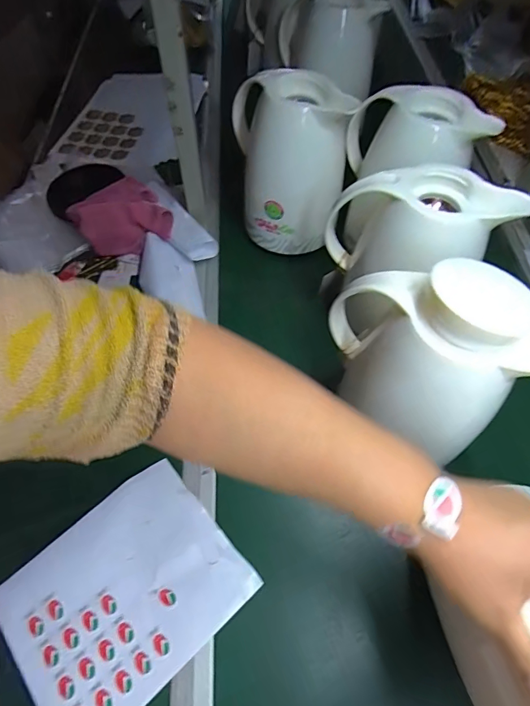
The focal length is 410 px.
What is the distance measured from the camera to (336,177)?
575 mm

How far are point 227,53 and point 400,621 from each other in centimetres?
125.4

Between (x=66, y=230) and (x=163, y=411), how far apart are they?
2.139 ft

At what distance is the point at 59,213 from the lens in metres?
0.728

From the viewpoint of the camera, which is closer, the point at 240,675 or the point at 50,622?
the point at 50,622

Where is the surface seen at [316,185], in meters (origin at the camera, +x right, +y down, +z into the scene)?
(0.072, -0.235, 0.575)

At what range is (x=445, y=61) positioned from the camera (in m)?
1.184

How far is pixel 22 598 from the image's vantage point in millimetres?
435

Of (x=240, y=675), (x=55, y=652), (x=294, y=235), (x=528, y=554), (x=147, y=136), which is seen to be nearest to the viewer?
(x=528, y=554)

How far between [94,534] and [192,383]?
0.329 meters

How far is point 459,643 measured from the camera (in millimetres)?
378

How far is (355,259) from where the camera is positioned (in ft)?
1.774

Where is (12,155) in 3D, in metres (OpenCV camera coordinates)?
(-0.580, -0.455, 0.942)

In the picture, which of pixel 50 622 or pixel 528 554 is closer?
pixel 528 554

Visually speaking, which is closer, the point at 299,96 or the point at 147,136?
the point at 299,96

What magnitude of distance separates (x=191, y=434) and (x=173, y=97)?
0.496 meters

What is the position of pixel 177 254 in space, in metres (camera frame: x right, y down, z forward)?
(-0.138, -0.156, 0.650)

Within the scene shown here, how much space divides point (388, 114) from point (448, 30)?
88.0 centimetres

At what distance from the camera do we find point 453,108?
0.523m

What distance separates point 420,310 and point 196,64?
100.7 centimetres

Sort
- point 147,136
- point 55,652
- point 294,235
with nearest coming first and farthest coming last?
1. point 55,652
2. point 294,235
3. point 147,136

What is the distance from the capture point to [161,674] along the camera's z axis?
1.320ft

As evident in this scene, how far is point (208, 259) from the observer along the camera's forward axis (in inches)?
26.21
